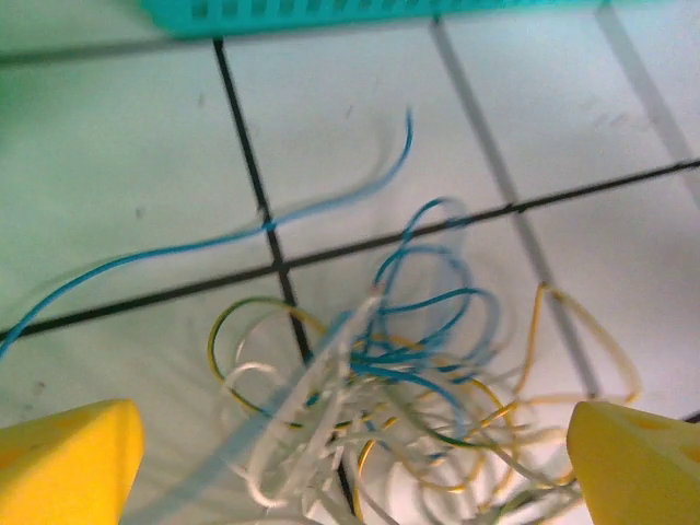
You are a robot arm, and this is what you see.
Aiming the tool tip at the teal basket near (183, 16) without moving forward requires 6.1 centimeters to the left and 8.4 centimeters up.
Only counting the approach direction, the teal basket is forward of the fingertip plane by 10.8 centimeters.
